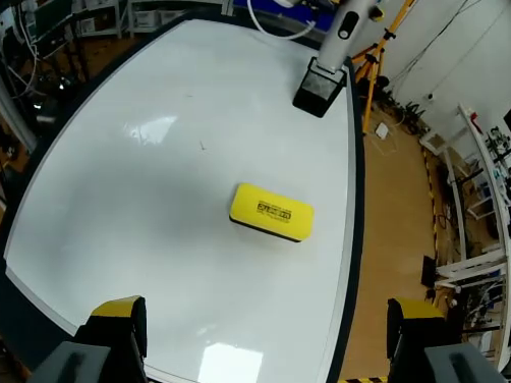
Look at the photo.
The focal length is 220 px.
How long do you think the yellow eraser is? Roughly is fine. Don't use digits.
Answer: four inches
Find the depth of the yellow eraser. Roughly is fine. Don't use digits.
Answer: eleven inches
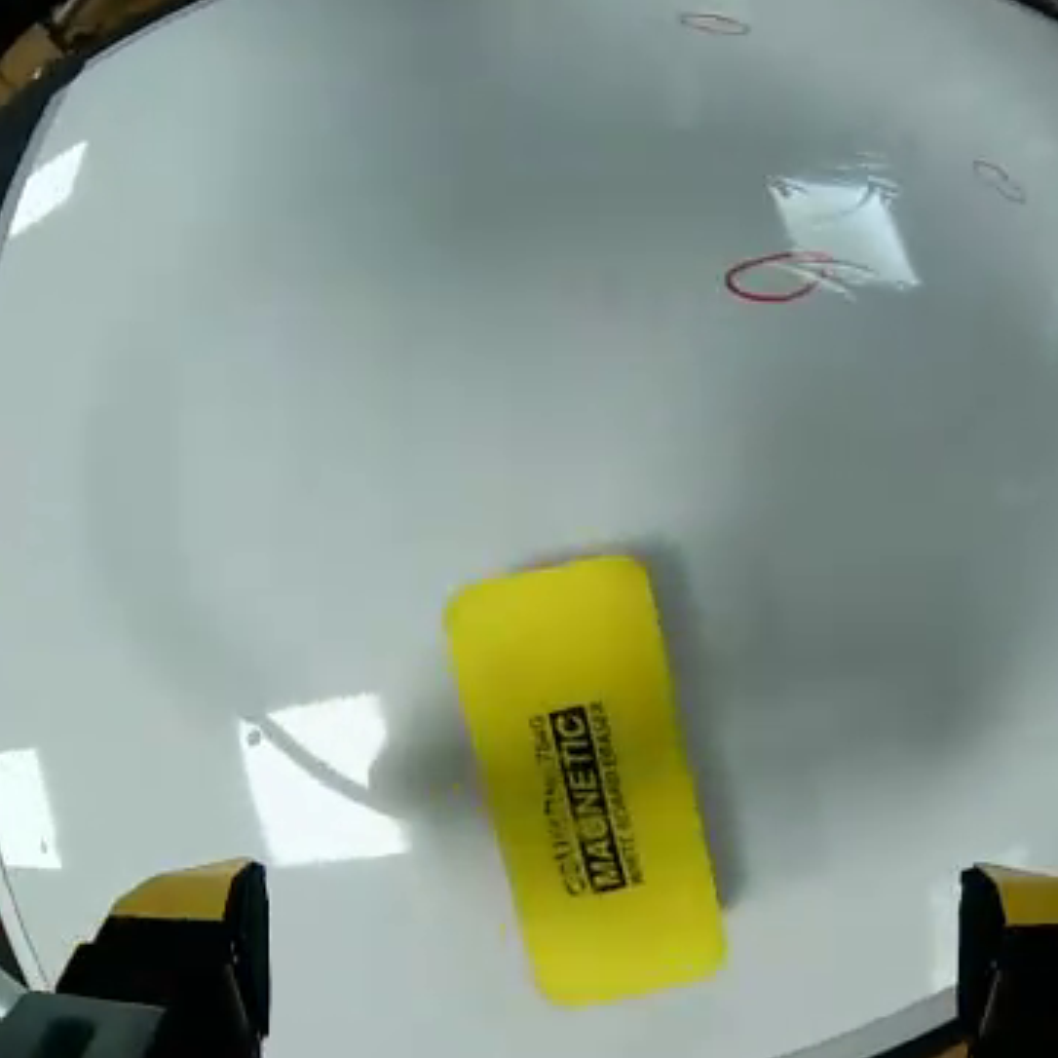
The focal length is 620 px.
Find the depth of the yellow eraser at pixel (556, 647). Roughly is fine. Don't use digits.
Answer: five inches
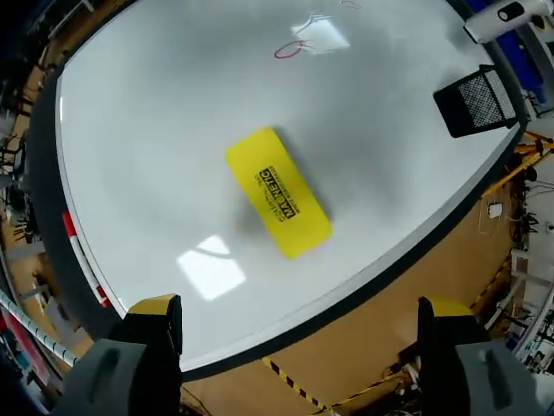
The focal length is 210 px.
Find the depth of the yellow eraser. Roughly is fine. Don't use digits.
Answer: seven inches
